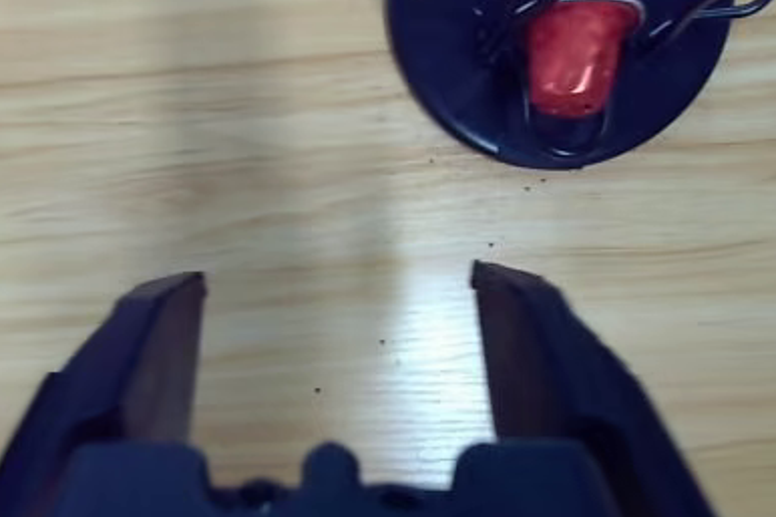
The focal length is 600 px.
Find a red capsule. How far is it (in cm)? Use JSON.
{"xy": [575, 59], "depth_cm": 16.0}
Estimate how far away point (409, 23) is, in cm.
19.3
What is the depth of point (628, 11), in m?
0.16
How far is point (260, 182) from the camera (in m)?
0.21
